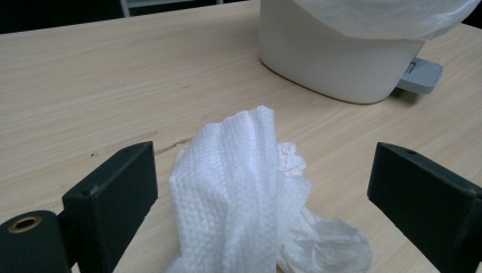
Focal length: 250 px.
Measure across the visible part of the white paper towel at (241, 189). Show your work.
Physical size ≈ 8.4 cm
Endpoints: (170, 188), (308, 190)
Size in the image = √((308 − 170)² + (190 − 188)²) = 138 px
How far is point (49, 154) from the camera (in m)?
0.201
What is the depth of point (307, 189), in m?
0.158
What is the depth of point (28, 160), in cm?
19.5
